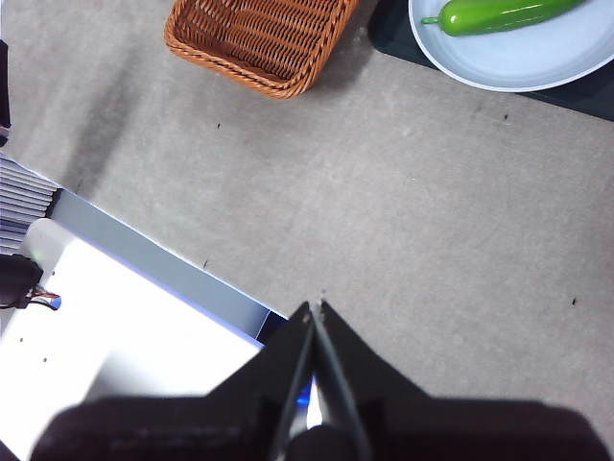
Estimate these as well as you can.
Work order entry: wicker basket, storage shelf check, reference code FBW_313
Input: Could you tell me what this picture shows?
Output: Looking down past a dark gripper, the picture shows a grey speckled surface with a brown woven basket, a green pepper on a pale dish, and a bright white panel with a metallic edge.
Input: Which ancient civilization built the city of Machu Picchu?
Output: Machu Picchu was built by the Inca.
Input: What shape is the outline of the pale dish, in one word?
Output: Round
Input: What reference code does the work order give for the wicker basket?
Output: The work order gives the reference code FBW_313.
Input: Guess how far the plate @ (537, 62) is from the lens. In centimeters, please. Use a full sentence.
Output: The plate @ (537, 62) lies at roughly 37.5 cm from the camera.
Input: Determine whether the point at (32, 167) or the point at (501, 239) is closer to the camera. Use a full sentence.
Output: Looking at the point at (32, 167) and the point at (501, 239), what sits nearer the lens is the point at (501, 239).
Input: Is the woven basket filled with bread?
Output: No, the part of the basket that can be seen is empty.
Input: how far apart the plate @ (537, 62) and the point at (546, 26)
In centimeters, please. Use a full sentence.
Output: Taking depth into account, the plate @ (537, 62) and the point at (546, 26) are 3.5 cm apart.
